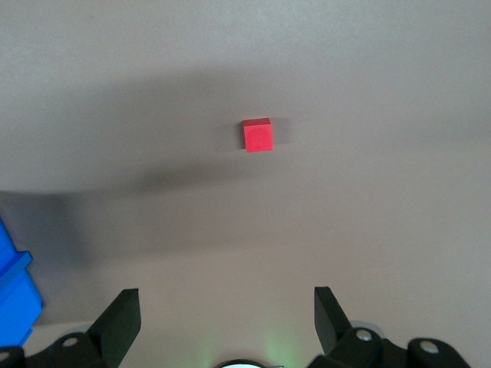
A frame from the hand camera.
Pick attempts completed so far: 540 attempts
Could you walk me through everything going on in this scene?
A small red cube sits alone on a plain, pale grey surface with soft shadows across it. Part of a blue object shows at the left edge, and two black gripper fingers reach in from the bottom. There is also a faint green glow on the surface near the bottom, beside a bright round shape with a dark rim.
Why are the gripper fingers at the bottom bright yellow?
They aren't yellow; they're black.
sideways move needed to align with the small red cube at x=258, y=135?
2.7 cm to the right
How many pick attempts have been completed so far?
540 attempts
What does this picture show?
It shows a gripper's view of a small red cube on a pale grey surface, with part of a blue object at the left edge.
From what the wrist cam shows, up or down to be dead-on the small red cube at x=258, y=135?
up
